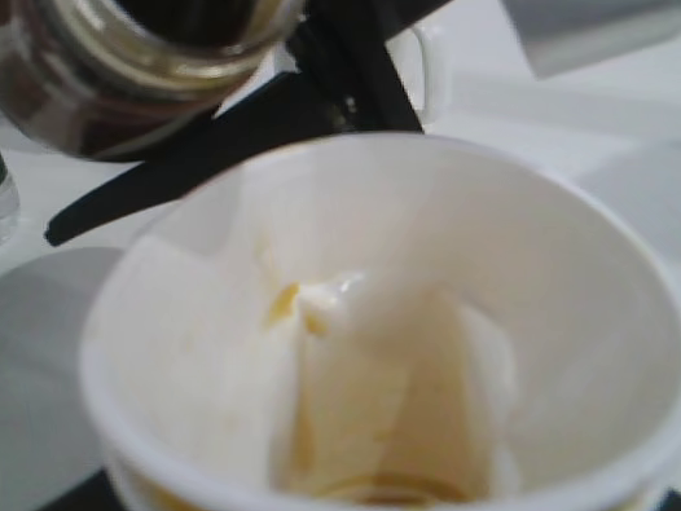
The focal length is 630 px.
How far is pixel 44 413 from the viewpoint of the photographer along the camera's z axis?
0.691ft

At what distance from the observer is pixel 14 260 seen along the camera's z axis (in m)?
0.277

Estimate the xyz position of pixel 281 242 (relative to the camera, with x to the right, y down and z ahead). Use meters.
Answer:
(-0.010, -0.002, 0.107)

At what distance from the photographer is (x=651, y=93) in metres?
0.358

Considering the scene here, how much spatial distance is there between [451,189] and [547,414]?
3.7 cm

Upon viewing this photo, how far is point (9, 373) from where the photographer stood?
226 millimetres

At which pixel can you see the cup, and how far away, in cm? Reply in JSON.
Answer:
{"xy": [391, 352], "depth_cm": 11.7}

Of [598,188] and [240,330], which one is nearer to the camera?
[240,330]

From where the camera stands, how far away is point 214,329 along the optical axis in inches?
3.91

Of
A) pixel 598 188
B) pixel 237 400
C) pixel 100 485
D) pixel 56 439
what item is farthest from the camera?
pixel 598 188

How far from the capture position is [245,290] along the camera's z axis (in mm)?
105

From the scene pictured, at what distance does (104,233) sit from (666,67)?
0.334 metres

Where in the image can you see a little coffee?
(386, 492)

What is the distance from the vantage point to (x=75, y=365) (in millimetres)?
226

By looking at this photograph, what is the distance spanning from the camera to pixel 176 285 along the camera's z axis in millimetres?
92

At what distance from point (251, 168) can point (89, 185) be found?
0.818 ft

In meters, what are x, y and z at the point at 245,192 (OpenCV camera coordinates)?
(-0.015, -0.010, 0.100)

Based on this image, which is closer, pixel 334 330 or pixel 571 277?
pixel 571 277

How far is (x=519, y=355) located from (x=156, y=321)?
5.7 cm
